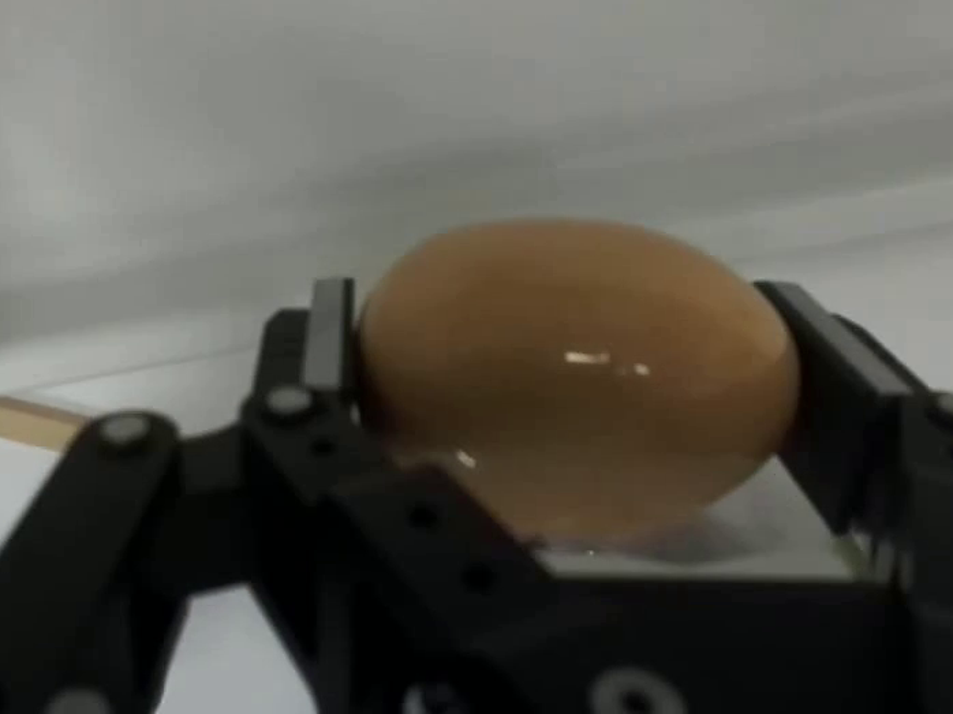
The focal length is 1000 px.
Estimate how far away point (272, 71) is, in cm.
22.2
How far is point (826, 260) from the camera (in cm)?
23.5
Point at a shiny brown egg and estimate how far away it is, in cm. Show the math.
Position in the image: (582, 361)
Edge pixels: (578, 221), (578, 544)
Span in the image = 544 - 221 = 323 px
True span ≈ 4.7 cm
Distance = focal length * true span / span in the image = 1000 * 4.7 / 323 = 14.6 cm
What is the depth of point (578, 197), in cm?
23.0
